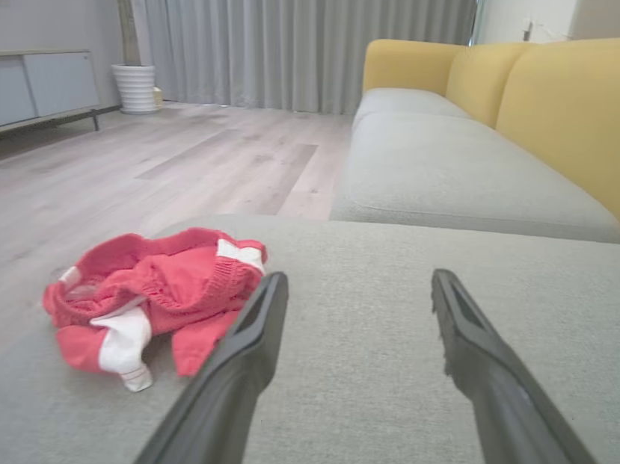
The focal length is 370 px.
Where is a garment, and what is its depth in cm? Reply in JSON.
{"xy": [145, 288], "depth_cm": 26.2}
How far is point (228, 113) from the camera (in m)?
3.262
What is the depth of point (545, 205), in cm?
68.8
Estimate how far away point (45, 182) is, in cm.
154.6
